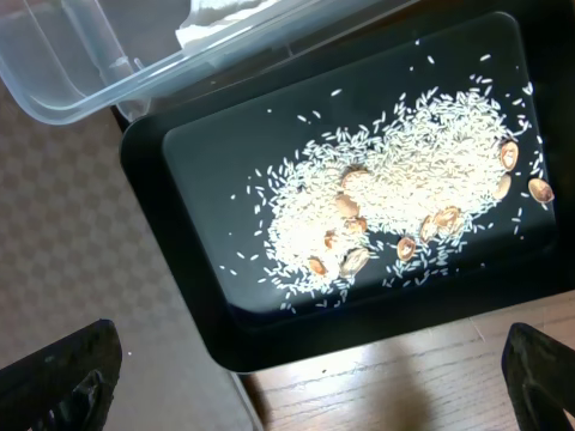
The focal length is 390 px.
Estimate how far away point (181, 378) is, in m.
0.33
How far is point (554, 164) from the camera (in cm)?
25.7
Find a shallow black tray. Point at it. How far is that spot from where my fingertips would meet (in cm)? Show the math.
Where the fingertips would meet: pixel (306, 356), depth ≈ 9.5 cm
Shallow black tray: pixel (194, 147), depth ≈ 27.4 cm
Ahead = object depth - fingertip depth = 27.4 - 9.5 = 17.9 cm
Right of the fingertips ≈ -7.9 cm
Down from the fingertips ≈ -8.2 cm
Straight-line distance = √(ahead² + right² + down²) = √(17.9² + (-7.9)² + (-8.2)²) = 21.2 cm
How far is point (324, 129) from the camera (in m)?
0.27
